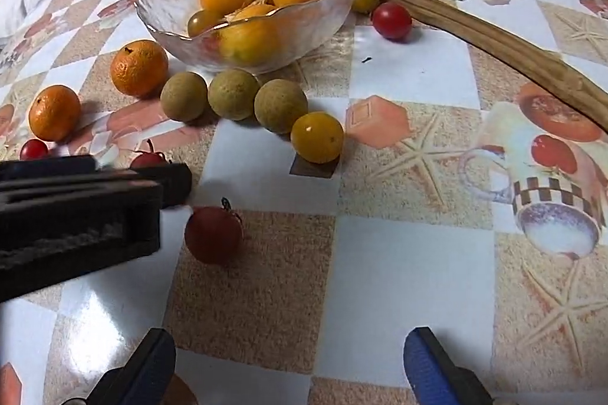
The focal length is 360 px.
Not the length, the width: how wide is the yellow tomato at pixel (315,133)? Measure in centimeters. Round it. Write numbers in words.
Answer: two centimetres
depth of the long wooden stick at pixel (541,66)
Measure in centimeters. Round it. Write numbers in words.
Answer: fourteen centimetres
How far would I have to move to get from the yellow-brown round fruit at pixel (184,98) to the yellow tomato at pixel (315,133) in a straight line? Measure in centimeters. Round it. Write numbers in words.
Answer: seven centimetres
